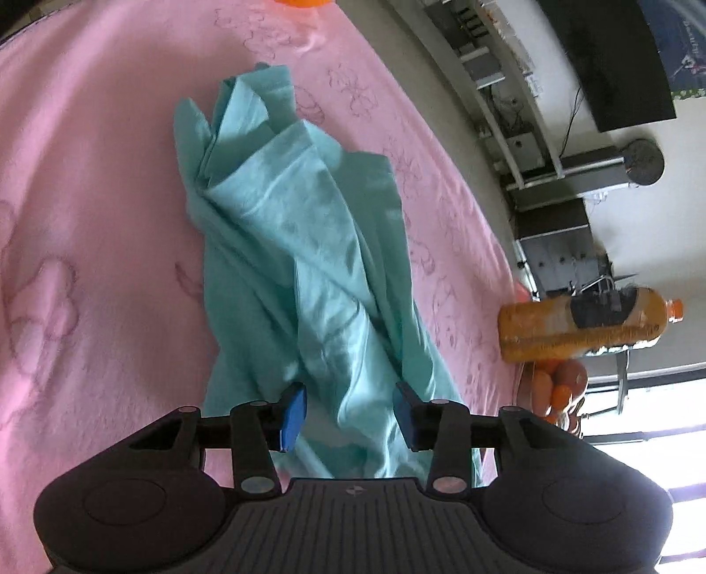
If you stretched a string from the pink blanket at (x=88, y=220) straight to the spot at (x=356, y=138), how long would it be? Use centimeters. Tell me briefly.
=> The pink blanket at (x=88, y=220) and the spot at (x=356, y=138) are 21.8 cm apart.
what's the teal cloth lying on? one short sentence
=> The teal cloth is lying on a pink cloth with a floral pattern.
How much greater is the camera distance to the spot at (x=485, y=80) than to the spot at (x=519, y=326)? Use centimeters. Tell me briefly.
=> The front-to-back separation from the spot at (x=519, y=326) back to the spot at (x=485, y=80) is 104.1 cm.
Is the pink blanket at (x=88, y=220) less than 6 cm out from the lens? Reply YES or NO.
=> NO.
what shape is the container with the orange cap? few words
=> roughly cylindrical, bottle-shaped
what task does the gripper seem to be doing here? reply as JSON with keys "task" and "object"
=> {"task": "picking up or folding", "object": "teal cloth"}
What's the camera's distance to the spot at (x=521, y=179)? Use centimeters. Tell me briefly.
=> Relative to the camera, the spot at (x=521, y=179) sits at a depth of 184.5 cm.
